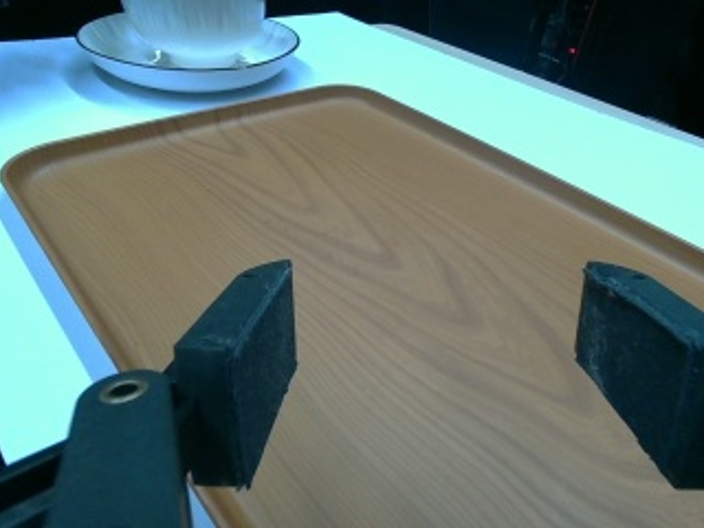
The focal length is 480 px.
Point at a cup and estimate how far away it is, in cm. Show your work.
Position in the image: (199, 29)
Endpoints: (139, 34), (258, 34)
Span in pixels = 258 − 139 = 119 px
True span ≈ 9.3 cm
Depth = focal length × true span / span in pixels = 480 × 9.3 / 119 = 37.5 cm
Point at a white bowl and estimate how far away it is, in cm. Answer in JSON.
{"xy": [170, 75], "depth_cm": 36.3}
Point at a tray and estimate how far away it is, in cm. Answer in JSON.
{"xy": [449, 427], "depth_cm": 17.4}
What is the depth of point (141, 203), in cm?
26.3
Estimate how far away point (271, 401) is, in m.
0.08
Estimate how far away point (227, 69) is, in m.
0.37
